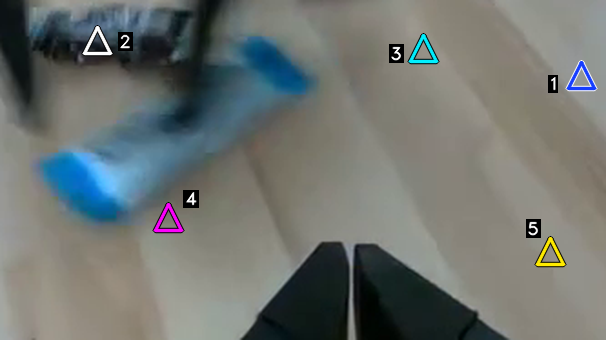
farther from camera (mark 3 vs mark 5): mark 3
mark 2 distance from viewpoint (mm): 226
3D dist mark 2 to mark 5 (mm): 180
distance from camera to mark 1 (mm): 229
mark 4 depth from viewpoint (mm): 197
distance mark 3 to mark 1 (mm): 62
